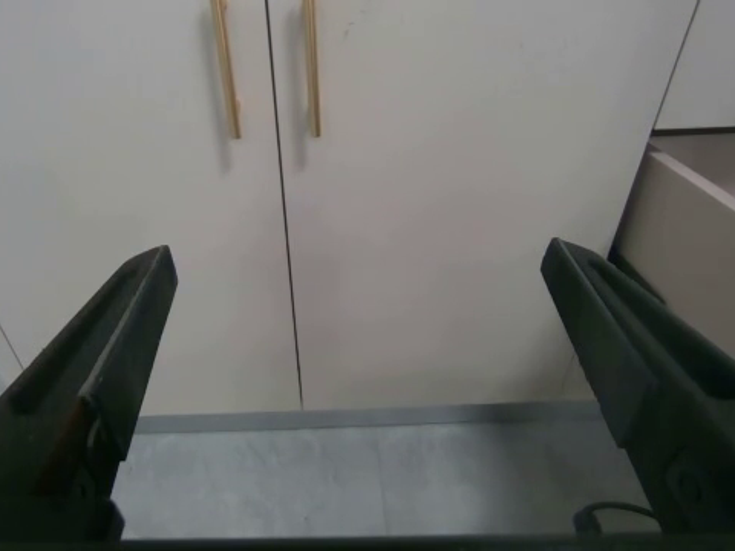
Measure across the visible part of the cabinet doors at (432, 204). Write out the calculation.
Actual size ≈ 39.5 cm
Edge pixels: (287, 204), (623, 204)
Size in the image = 623 − 287 = 336 px
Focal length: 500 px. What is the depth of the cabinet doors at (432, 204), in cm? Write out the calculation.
Depth = focal length × actual size / size in the image = 500 × 39.5 / 336 = 58.8 cm
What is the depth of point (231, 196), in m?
0.570
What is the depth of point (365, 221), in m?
0.591
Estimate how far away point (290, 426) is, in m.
0.874
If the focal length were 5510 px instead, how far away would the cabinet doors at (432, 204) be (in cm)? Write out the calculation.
Depth = focal length × actual size / size in the image = 5510 × 39.5 / 336 = 647.8 cm
